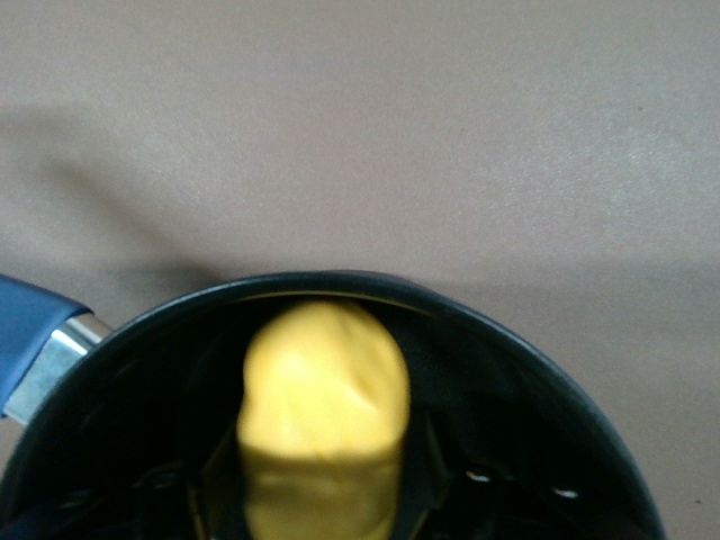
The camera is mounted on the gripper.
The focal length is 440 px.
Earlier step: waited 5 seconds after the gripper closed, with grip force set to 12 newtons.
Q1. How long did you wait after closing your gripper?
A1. I waited 5 seconds after the gripper closed.

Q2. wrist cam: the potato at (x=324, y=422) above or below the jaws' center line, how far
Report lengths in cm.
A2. 1.9 centimeters up

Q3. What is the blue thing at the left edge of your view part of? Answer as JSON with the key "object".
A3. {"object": "pan handle"}

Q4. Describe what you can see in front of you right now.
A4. I'm looking down at a dark pan or pot with a rounded yellow object inside it, partly lit and partly in shadow. The pan has a blue handle with a silver-coloured metal joint, and it rests on a plain greyish-beige surface with soft shadows on it.

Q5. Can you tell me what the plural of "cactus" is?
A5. Cacti or cactuses

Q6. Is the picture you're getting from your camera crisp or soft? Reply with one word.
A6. Soft

